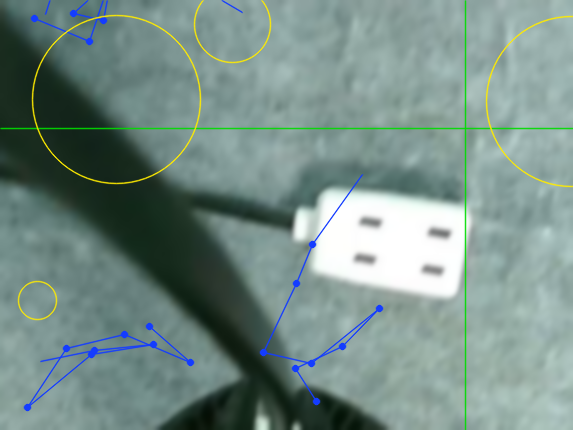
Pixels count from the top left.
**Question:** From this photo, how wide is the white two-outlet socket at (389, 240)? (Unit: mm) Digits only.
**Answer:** 30

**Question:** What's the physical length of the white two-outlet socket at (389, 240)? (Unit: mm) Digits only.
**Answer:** 57

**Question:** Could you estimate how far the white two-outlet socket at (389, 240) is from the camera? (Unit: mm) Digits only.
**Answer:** 212

